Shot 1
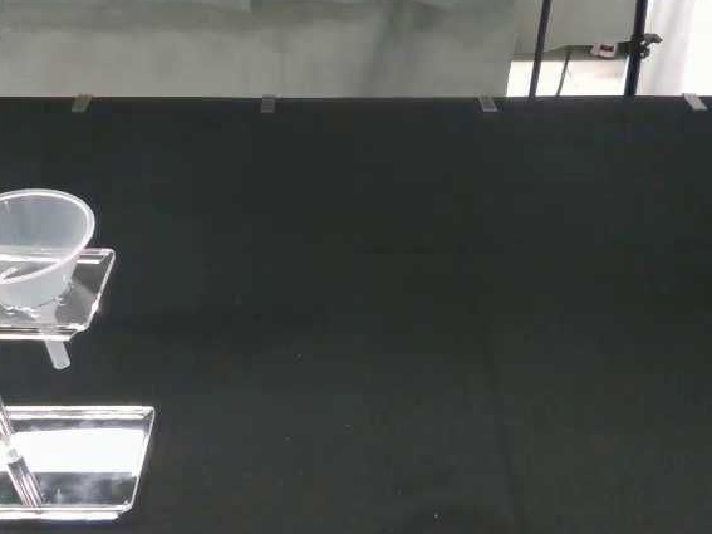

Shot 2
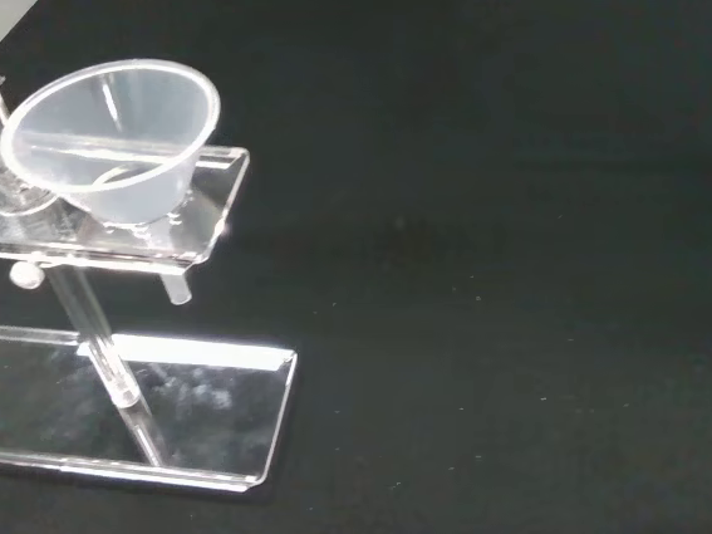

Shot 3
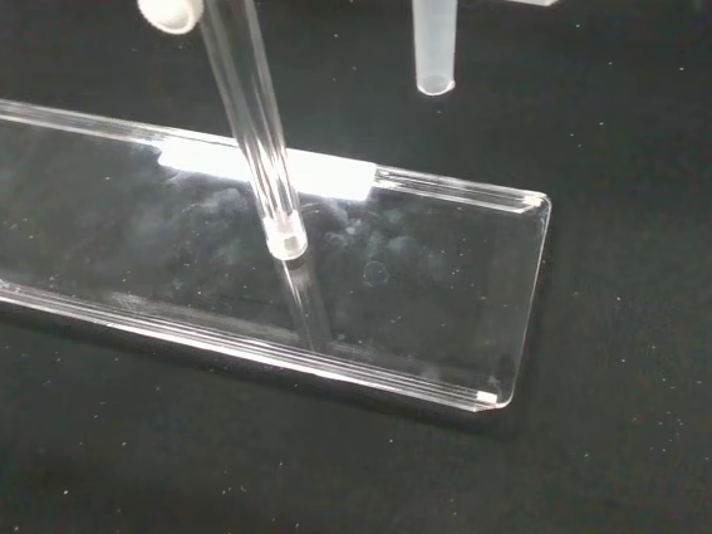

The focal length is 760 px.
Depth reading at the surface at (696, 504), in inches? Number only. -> 9.8
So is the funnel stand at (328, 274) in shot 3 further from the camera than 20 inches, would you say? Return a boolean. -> False
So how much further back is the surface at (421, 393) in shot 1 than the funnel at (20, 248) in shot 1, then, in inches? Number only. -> 6.5
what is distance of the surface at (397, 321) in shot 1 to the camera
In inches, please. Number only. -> 27.8
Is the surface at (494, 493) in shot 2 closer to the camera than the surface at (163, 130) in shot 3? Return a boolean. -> False
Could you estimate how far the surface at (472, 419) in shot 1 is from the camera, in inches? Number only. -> 24.4
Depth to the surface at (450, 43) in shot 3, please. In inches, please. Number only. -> 7.6
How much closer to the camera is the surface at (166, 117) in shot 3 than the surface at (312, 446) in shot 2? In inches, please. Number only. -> 3.5
